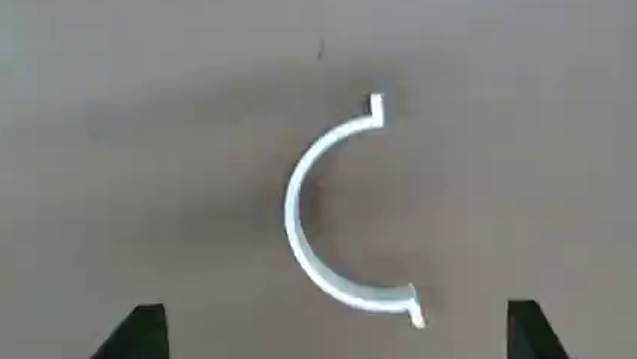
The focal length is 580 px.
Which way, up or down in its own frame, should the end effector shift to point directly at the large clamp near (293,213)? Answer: down
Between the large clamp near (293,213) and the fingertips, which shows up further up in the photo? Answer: the large clamp near (293,213)
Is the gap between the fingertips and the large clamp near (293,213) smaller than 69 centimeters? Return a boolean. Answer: true
